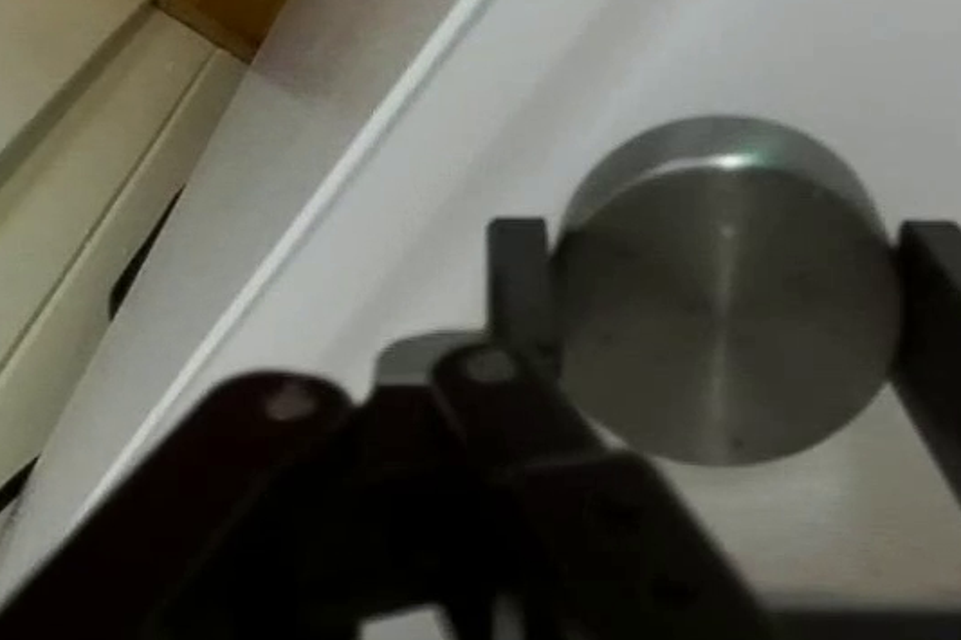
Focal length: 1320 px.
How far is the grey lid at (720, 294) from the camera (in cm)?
17.0
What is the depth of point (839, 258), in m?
0.158
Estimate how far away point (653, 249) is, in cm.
16.0
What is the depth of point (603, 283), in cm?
16.3
